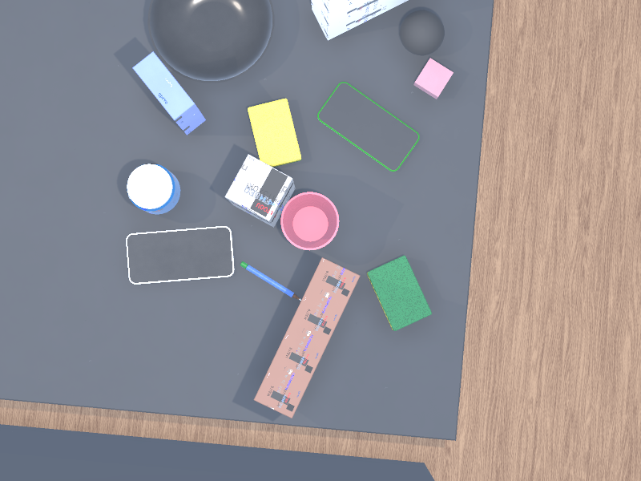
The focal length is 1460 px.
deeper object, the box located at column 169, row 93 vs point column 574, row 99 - point column 574, row 99
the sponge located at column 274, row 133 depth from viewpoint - 2.16 metres
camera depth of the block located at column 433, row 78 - 2.16 metres
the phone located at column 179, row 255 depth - 2.18 metres
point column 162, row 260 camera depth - 2.17 metres
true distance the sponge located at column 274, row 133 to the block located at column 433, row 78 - 0.25 metres
